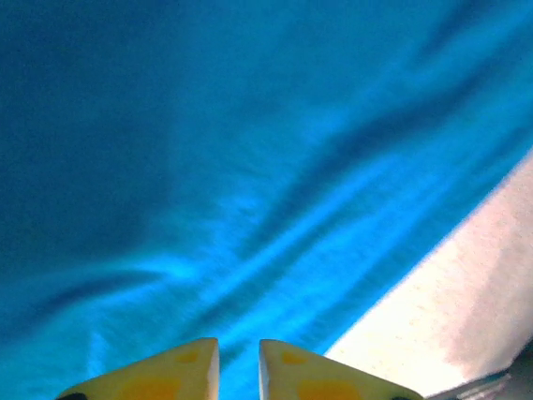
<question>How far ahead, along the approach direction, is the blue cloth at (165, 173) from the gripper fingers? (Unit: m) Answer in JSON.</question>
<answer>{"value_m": 0.03}</answer>
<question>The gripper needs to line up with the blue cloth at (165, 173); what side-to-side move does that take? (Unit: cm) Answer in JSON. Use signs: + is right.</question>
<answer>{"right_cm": -2}</answer>
